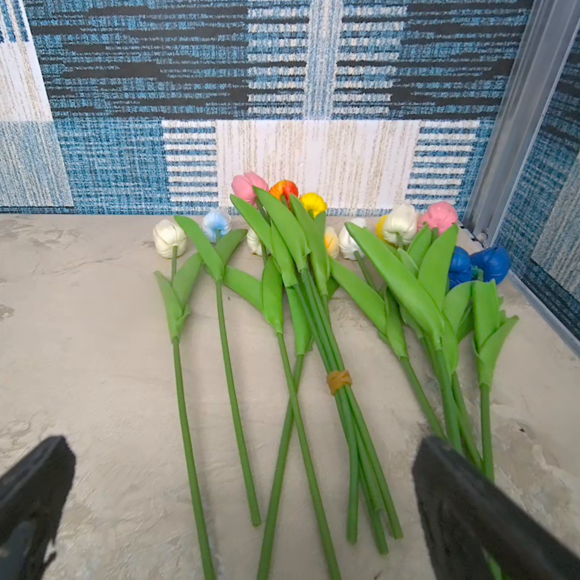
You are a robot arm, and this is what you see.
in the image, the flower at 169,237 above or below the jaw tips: Above.
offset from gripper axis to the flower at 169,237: 7.2 cm left; 6.1 cm down.
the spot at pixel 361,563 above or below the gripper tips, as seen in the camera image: Below.
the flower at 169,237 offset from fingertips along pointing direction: 27.8 cm.
